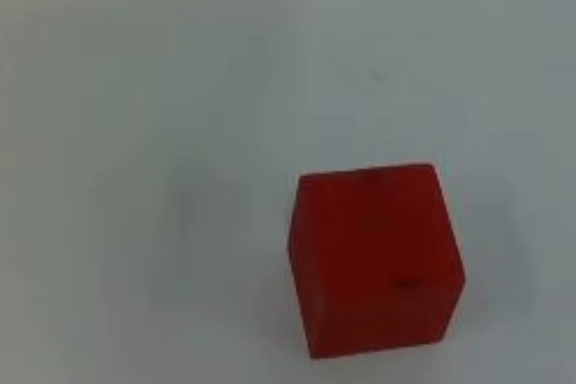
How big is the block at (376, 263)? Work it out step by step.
Physical size: about 6.7 cm
Edge pixels: (363, 170), (390, 351)
Size in pixels = sqrt((390 - 363)^2 + (351 - 170)^2) = 183 px
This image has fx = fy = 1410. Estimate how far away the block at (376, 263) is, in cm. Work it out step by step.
Distance = focal length * physical size / size in pixels = 1410 * 6.7 / 183 = 51.6 cm
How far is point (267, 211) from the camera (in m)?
0.543
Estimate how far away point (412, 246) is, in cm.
48.2
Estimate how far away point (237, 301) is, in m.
0.518
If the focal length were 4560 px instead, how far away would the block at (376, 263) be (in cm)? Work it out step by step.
Distance = focal length * physical size / size in pixels = 4560 * 6.7 / 183 = 167.0 cm
